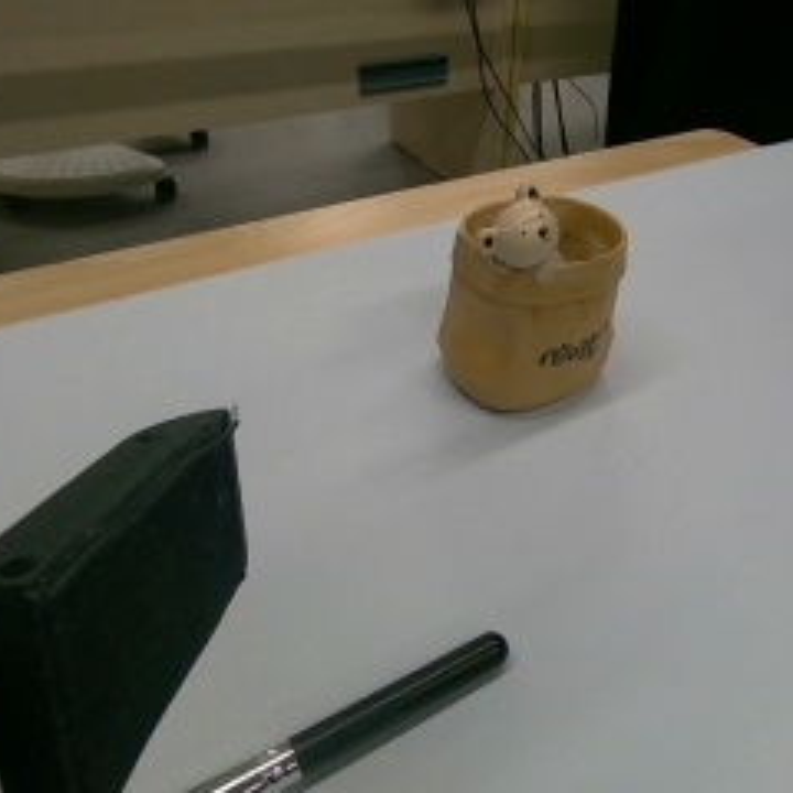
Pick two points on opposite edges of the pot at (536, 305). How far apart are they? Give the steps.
Actual span ≈ 7.4 cm
Opposite edges: (452, 287), (611, 317)
Span in the image = √((611 − 452)² + (317 − 287)²) = 162 px
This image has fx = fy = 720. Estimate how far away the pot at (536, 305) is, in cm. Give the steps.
Distance from the camera = focal length × actual span ÷ span in the image = 720 × 7.4 ÷ 162 = 32.9 cm
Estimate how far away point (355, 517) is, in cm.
28.7
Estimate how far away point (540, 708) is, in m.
0.23
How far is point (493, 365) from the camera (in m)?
0.32
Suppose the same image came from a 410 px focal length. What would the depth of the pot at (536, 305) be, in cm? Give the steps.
Distance from the camera = focal length × actual span ÷ span in the image = 410 × 7.4 ÷ 162 = 18.7 cm
